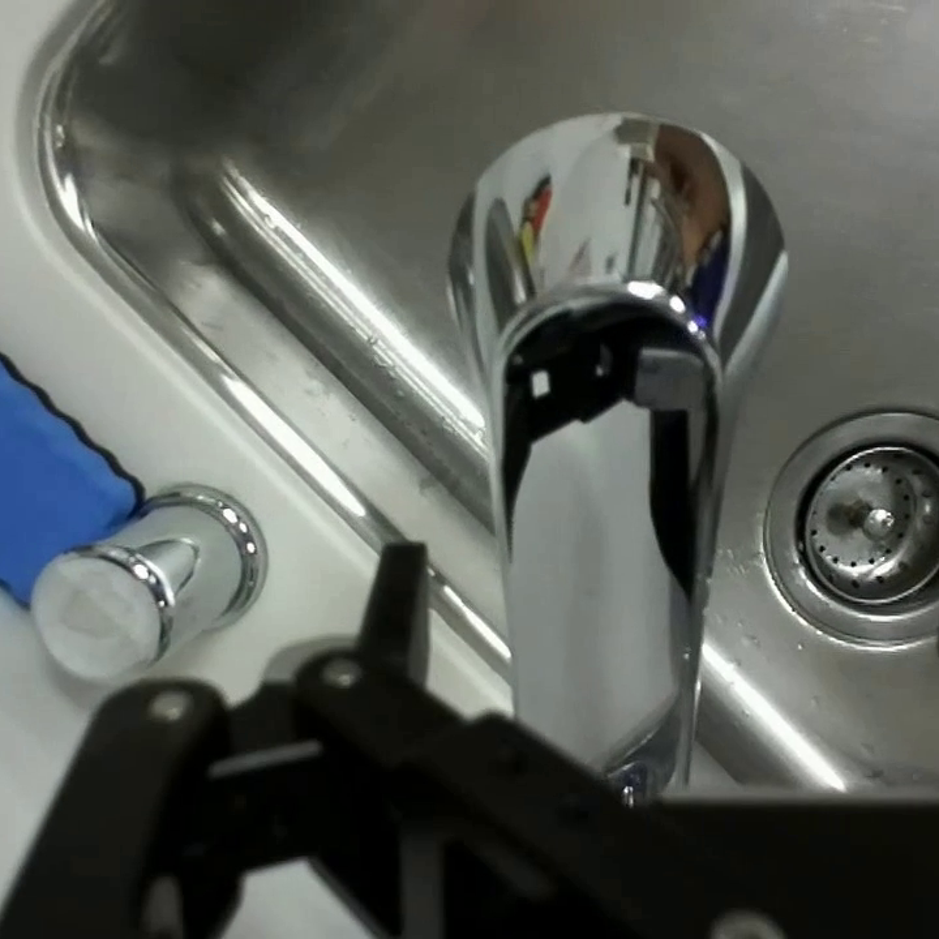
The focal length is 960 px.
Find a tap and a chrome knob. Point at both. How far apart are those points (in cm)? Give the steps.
Tap: at (614, 243), depth ≈ 14.8 cm
Chrome knob: at (145, 588), depth ≈ 28.4 cm
Offset in the image plane ≈ 14.2 cm
Depth offset = 28.4 - 14.8 = 13.6 cm
Straight-line distance = √(offset in the image plane² + depth offset²) = √(14.2² + 13.6²) = 19.7 cm
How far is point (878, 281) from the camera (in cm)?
44.6
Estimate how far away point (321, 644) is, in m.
0.347
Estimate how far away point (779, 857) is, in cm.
8.8
